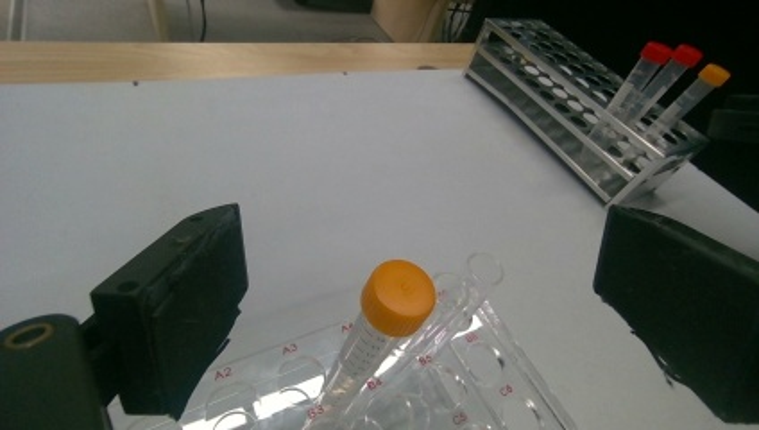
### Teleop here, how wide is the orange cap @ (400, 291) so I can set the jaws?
0.8 inches

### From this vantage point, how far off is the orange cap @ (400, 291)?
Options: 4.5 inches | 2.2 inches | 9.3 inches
4.5 inches

